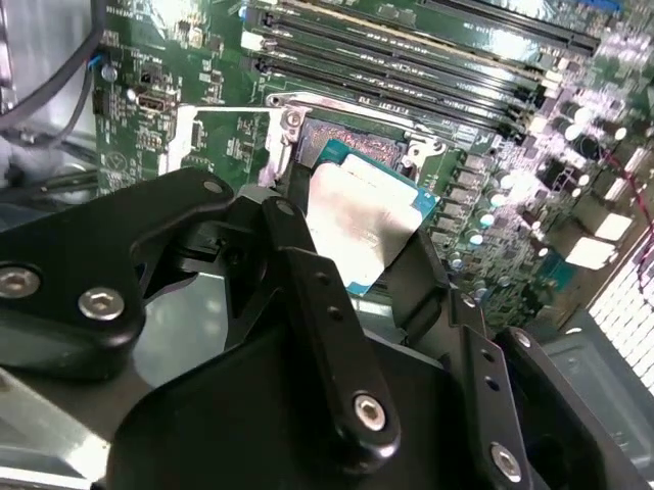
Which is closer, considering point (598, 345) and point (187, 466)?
point (187, 466)

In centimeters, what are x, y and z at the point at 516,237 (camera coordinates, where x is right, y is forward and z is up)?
(12.4, 26.3, 0.3)

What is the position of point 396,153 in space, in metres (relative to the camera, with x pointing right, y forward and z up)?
(0.041, 0.231, 0.050)

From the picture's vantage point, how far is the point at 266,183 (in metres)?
0.237

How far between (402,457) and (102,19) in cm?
22.0

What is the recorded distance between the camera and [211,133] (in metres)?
0.230

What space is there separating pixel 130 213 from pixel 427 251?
9.8 cm

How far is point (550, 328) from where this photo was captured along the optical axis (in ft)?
0.883

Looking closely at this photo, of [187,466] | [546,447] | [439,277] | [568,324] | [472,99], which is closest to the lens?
[187,466]

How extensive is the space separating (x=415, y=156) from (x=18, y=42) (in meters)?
0.227

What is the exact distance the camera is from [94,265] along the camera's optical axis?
0.069m

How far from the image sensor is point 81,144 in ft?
0.822

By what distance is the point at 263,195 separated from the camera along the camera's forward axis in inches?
4.94

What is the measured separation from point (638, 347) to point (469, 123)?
14.7cm

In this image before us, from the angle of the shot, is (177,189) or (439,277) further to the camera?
(439,277)

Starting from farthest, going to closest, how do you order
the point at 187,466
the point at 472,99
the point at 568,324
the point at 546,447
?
the point at 568,324, the point at 472,99, the point at 546,447, the point at 187,466

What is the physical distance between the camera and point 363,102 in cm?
21.8

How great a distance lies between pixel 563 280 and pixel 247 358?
0.259 metres

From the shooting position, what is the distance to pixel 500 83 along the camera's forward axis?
0.689ft

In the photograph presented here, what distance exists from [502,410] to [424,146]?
174 mm

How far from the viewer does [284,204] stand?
0.380 ft

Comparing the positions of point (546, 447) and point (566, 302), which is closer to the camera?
point (546, 447)

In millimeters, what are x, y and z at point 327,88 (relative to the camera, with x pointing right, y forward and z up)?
(1, 214, 81)
